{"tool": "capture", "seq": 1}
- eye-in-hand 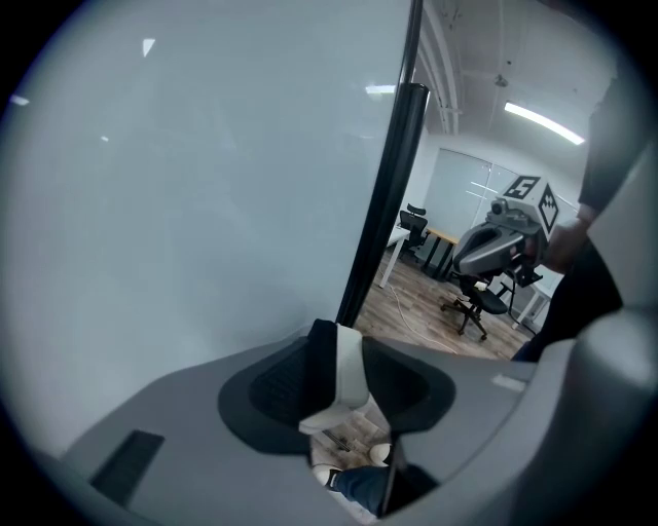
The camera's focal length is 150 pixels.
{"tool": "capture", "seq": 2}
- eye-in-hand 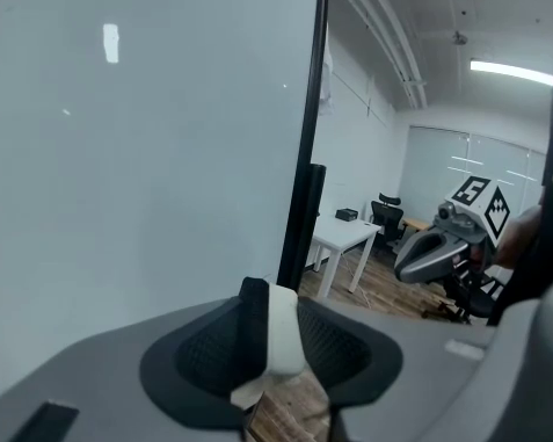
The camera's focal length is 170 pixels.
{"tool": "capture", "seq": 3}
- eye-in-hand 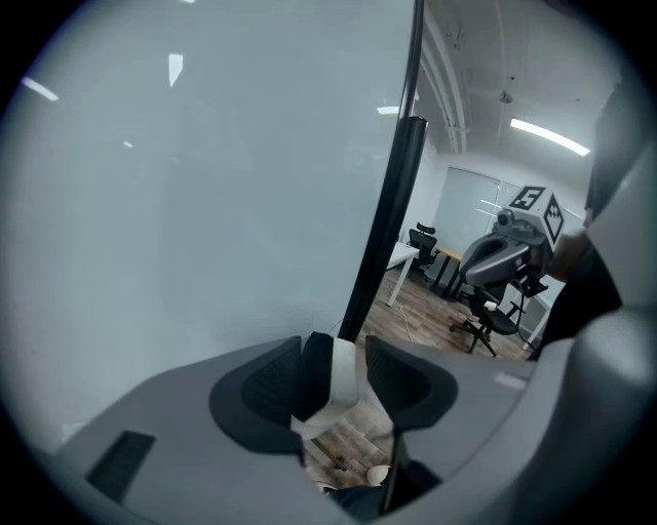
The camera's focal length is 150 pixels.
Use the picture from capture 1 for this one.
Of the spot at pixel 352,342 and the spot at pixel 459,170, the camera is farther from the spot at pixel 459,170.
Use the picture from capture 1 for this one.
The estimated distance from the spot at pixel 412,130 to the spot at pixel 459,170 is 363.7cm.
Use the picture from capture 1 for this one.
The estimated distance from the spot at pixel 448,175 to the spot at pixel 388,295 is 275.5cm.
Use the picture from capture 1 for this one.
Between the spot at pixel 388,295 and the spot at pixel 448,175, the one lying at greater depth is the spot at pixel 448,175.
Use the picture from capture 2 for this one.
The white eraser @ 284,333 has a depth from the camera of 9.2cm.
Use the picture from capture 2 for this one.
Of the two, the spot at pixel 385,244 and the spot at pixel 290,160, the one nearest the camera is the spot at pixel 290,160.
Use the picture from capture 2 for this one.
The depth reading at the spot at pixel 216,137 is 11.5cm.
